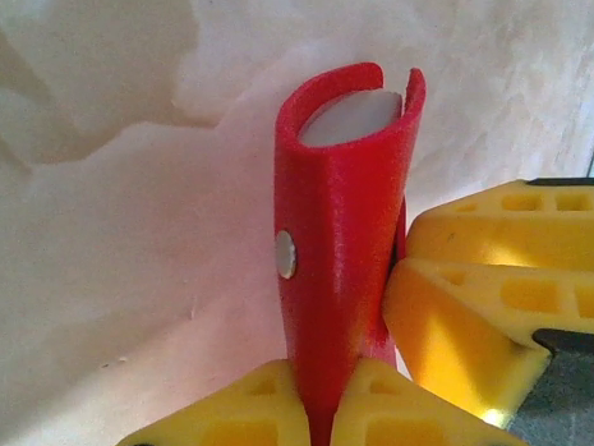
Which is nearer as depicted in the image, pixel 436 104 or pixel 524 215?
pixel 524 215

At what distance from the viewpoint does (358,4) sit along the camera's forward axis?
0.117 m

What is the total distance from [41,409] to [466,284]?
8.0 cm

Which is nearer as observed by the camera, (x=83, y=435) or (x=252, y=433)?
(x=252, y=433)

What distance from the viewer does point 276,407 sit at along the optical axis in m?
0.075

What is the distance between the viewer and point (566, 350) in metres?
0.077

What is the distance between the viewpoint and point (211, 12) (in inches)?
3.52

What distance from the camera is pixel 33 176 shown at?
0.250 feet

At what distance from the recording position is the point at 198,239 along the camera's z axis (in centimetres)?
10.3

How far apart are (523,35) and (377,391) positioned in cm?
17.1

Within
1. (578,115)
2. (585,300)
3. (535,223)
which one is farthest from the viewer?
(578,115)

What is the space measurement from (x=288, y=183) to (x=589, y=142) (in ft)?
1.084

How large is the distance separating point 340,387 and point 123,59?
63 mm

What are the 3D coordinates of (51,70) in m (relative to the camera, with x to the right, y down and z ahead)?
(-0.036, -0.022, 0.073)

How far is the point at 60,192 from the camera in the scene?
80 mm

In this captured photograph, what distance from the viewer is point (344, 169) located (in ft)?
0.210

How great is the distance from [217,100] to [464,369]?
0.068m

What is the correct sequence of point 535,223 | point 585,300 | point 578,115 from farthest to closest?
point 578,115 → point 535,223 → point 585,300

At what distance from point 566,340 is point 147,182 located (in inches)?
2.97

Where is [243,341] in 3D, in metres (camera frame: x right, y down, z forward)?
(-0.013, 0.029, 0.123)

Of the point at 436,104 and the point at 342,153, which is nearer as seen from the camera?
the point at 342,153

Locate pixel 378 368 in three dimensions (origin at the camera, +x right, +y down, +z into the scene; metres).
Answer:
(0.014, 0.025, 0.086)

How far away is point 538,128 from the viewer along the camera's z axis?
24.0 centimetres
